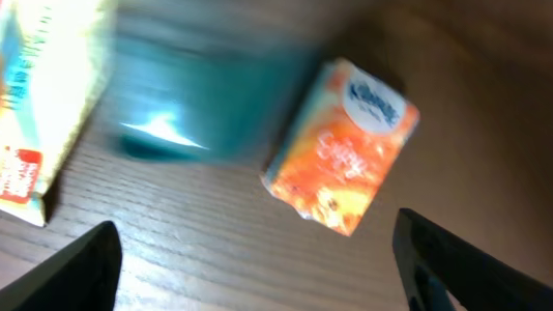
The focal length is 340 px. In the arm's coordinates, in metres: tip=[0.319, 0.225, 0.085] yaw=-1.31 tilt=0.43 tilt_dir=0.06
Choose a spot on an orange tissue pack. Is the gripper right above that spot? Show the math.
Orange tissue pack: pixel (341, 146)
Spot straight below the gripper: (232, 183)
Offset right in the picture: about 0.053 m
Offset up in the picture: about 0.022 m
Picture right, in the arm's axes = (cos(yaw), sin(yaw)) = (cos(-1.31), sin(-1.31)) = (0.258, -0.966)
Picture up, in the arm's axes = (-sin(yaw), cos(yaw)) = (0.966, 0.258)
Move = offset right * picture right + offset up * picture up = 0.053 * (0.258, -0.966) + 0.022 * (0.966, 0.258) = (0.035, -0.046) m
New position = tip + move = (0.319, 0.225) + (0.035, -0.046) = (0.354, 0.179) m
Distance to move = sqrt(0.035^2 + (-0.046)^2) = 0.058 m
Lined up (within 0.02 m)? 0.058 >= 0.02, so no
